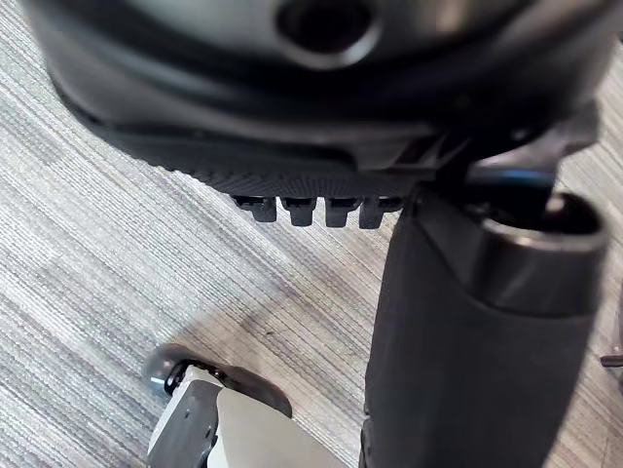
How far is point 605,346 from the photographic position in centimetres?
62.8

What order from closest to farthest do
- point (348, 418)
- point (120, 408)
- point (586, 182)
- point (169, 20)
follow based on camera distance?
point (169, 20), point (120, 408), point (348, 418), point (586, 182)

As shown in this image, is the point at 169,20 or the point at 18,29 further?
the point at 18,29

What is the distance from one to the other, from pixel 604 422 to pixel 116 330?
0.90m

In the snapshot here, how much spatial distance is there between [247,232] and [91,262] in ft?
0.65

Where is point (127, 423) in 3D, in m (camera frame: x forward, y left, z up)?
(0.350, 0.237, -0.211)

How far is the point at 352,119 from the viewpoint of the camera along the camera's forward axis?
5.0 cm

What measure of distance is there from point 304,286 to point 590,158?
925mm

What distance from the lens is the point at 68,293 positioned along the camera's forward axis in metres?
0.36

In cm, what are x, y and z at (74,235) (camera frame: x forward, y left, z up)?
(37.5, 32.1, 1.7)

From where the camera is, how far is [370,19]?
4.1 cm

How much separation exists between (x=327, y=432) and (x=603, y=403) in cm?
60.7

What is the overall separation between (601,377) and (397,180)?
0.84 m

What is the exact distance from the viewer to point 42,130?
0.39m

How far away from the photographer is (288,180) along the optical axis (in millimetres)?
73

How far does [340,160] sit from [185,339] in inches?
15.67

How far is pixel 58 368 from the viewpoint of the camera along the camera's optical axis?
0.34 metres

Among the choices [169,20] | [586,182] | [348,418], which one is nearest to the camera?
[169,20]

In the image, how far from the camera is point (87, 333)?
0.36 meters

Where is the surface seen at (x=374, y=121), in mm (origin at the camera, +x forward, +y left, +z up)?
(51, -9, 22)

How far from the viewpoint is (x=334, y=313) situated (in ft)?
1.48

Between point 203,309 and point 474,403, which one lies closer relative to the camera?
point 474,403

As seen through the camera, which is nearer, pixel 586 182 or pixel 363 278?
pixel 363 278
